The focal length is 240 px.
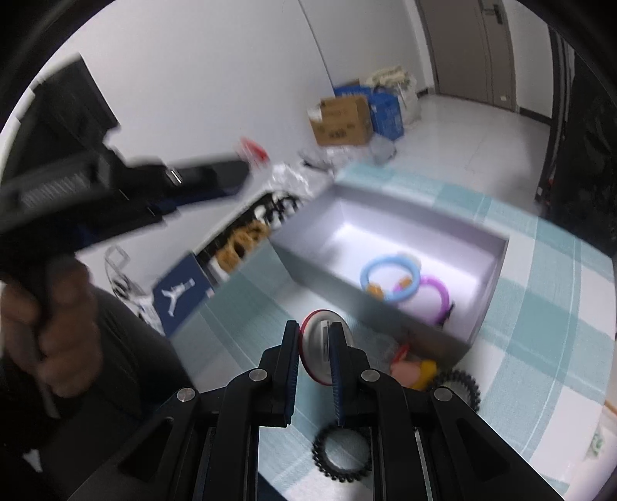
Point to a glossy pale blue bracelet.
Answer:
[390,279]

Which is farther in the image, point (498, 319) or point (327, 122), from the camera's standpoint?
point (327, 122)

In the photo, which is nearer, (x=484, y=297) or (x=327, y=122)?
(x=484, y=297)

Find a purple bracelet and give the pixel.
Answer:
[436,299]

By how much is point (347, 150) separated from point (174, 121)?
2.530 feet

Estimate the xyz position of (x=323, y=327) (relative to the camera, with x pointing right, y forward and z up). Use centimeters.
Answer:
(0.5, 12.2, -3.2)

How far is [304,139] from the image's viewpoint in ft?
3.662

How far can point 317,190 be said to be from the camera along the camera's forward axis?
103.1 cm

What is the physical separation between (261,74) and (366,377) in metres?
1.175

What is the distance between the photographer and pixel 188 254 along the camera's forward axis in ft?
2.965

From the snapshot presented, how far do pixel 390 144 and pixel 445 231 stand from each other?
3.636ft

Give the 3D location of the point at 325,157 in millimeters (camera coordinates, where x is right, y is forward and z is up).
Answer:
(52, 1049, 525)

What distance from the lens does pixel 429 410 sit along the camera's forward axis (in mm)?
60

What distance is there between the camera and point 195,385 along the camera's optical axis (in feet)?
0.662

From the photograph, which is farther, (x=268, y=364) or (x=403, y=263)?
(x=403, y=263)

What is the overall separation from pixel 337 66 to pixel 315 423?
1533 mm

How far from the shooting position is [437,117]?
132.3cm

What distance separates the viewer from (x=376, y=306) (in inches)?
5.99

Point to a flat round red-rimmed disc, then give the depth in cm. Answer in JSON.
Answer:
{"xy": [318, 347], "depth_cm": 11.8}

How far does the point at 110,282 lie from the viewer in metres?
0.663
